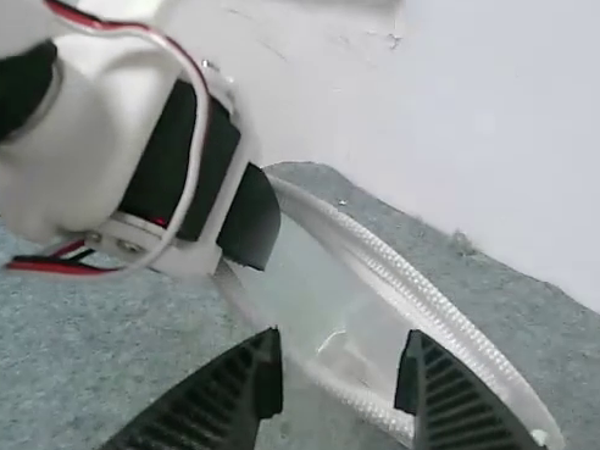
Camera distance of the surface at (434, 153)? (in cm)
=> 58.0cm.
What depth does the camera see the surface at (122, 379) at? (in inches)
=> It's about 14.1in away.
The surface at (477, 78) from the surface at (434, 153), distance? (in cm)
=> 9.1cm or so.
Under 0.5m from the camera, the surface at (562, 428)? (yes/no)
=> Yes.
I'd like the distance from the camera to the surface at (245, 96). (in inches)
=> It's about 33.2in away.
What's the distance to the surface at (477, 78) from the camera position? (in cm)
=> Depth: 51.9cm.
